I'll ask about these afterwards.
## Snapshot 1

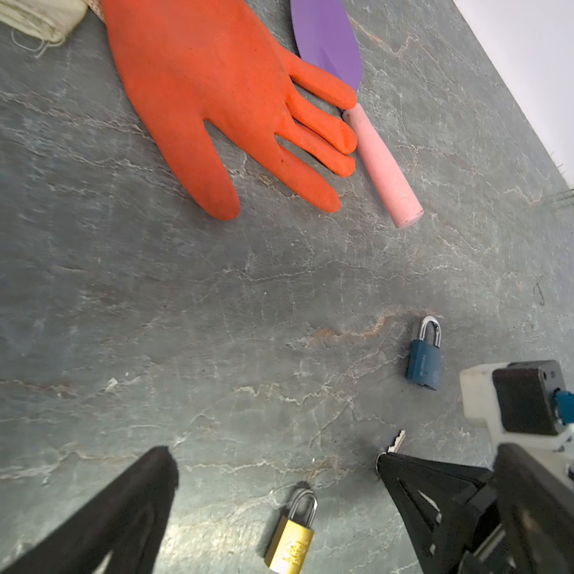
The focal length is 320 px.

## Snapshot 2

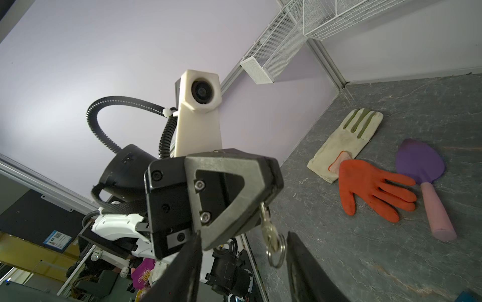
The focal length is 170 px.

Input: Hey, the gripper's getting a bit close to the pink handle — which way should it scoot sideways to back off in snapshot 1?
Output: Left
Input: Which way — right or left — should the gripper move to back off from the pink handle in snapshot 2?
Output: Left
